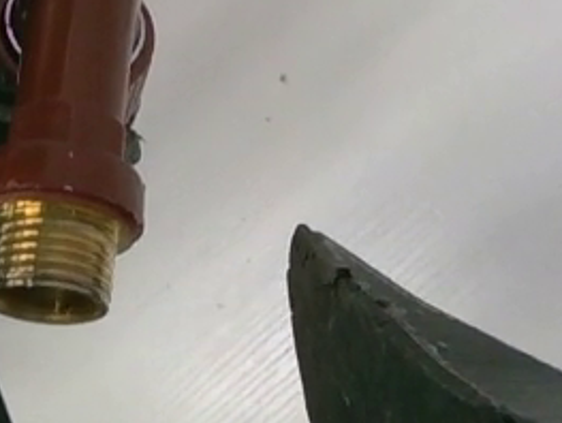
[request] Could you check which is nearer to the camera, point (165, 73) or point (492, 377)?
[reply] Point (492, 377).
[request] Give the depth of point (295, 374) relative to the camera. No need to be exact. Spell it out.
[reply] Fourteen inches.
[request] Please report the distance between the lens and point (212, 381). No need to be exact. Spell it out.
[reply] Fifteen inches.
[request] What's the spatial distance between point (212, 381) and point (310, 212)? No need to be exact. Spell it out.
[reply] Three inches.
[request] What depth would a depth sensor at the camera report for point (219, 334)? No need to be exact. Spell it out.
[reply] Fifteen inches.
